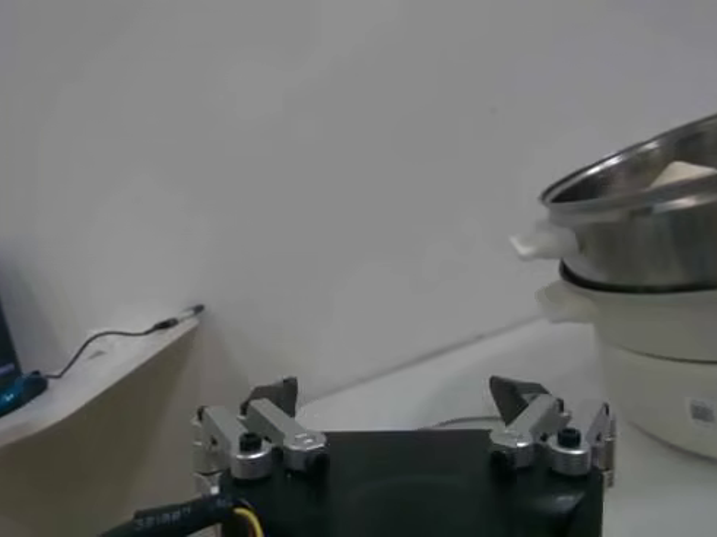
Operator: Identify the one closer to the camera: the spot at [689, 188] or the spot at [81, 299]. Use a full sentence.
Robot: Comparing the spot at [689, 188] with the spot at [81, 299], the nearer to the camera is the spot at [689, 188].
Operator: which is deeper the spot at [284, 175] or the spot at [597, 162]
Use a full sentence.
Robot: Of the two, the spot at [284, 175] and the spot at [597, 162], the farther is the spot at [284, 175].
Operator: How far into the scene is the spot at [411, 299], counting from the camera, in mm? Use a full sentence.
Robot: The estimated depth of the spot at [411, 299] from the camera is 770 millimetres.
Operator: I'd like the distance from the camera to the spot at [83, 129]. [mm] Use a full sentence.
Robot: Seen from the camera, the spot at [83, 129] lies at a depth of 778 millimetres.
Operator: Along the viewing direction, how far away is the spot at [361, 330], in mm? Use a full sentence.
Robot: The range from the camera to the spot at [361, 330] is 790 millimetres.
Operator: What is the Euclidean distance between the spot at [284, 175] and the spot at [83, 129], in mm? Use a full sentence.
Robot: A straight line from the spot at [284, 175] to the spot at [83, 129] would be 336 millimetres long.
